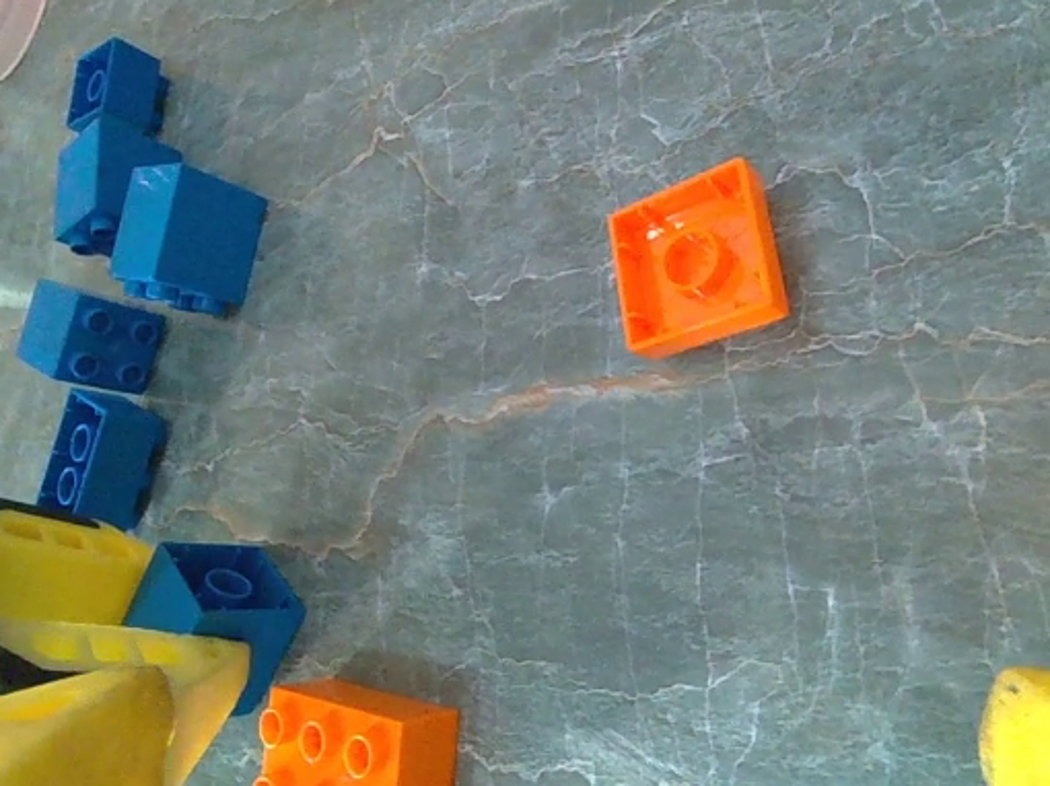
Question: On the horizontal interval spanning the centers of the orange six-stud brick seen at (357,772) and the orange square, which end, left or right, is the orange square at?
Answer: right

Question: Compared with the orange square, does the orange six-stud brick seen at (357,772) have more room between it and the photo's top edge?
Answer: yes

Question: In image coordinates where y increases downward, which object has the smaller y value: the orange square or the orange six-stud brick seen at (357,772)?
Answer: the orange square

Question: In the camera's image, would moving the orange six-stud brick seen at (357,772) straight to the left head it toward the orange square?
Answer: no

